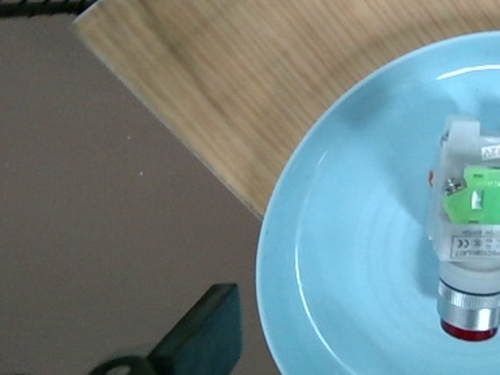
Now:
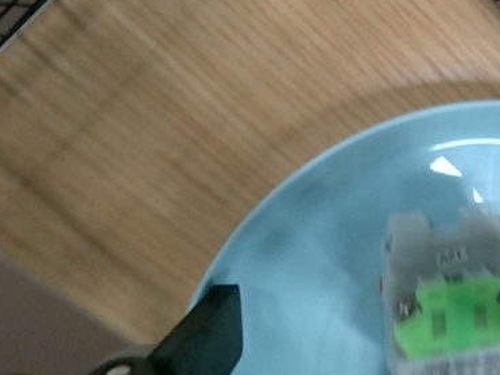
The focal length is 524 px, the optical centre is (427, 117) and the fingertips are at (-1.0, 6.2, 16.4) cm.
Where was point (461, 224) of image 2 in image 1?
out of view
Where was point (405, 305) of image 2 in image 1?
[453, 183]
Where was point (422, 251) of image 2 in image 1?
[471, 144]
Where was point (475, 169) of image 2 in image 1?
out of view
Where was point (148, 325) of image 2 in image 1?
[245, 179]
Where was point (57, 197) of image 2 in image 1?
[193, 64]
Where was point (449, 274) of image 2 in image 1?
[490, 165]
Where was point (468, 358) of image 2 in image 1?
[496, 231]
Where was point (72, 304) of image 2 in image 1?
[192, 150]
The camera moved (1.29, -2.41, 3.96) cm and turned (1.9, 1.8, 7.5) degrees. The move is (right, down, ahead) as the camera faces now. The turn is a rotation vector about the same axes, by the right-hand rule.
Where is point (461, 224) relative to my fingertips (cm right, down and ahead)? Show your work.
Same point in image 1: out of view, so can't triangulate
Estimated depth ≈ 15.4 cm
Right of the camera = (x - centre x) * depth / focal length = (461 - 427) * 15.4 / 524 = 1.0 cm
Down from the camera = (y - centre y) * depth / focal length = (224 - 117) * 15.4 / 524 = 3.1 cm
Offset = (right, down, depth) - fingertips = (1.0, 3.1, 15.4) - (-1.0, 6.2, 16.4) = (2.0, -3.1, -1.0) cm
Between the fingers? no
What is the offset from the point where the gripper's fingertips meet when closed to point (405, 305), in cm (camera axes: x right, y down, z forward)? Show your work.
Same point in image 1: (453, 183)
Lens distortion: small
With the camera's turn undone = (453, 183) rotated by (-1.9, -1.8, -7.5) degrees = (446, 198)
Parallax in y = 198 - 305 = -107 px
Pixels from centre = 198 - 117 = 81 px
Depth = (focal length * move down - pixels from centre * move ahead) / parallax = (524 * (-2.41) - 81 * 3.96) / (-107) = (-1262.84 - 320.76) / (-107) = -1583.6 / (-107) = 14.8 cm
Right of the camera = (x - centre x) * depth / focal length = (405 - 427) * 14.8 / 524 = -0.6 cm
Down from the camera = (y - centre y) * depth / focal length = (305 - 117) * 14.8 / 524 = 5.3 cm
Offset = (right, down, depth) - fingertips = (-0.6, 5.3, 14.8) - (-1.0, 6.2, 16.4) = (0.4, -0.9, -1.6) cm
Between the fingers? maybe
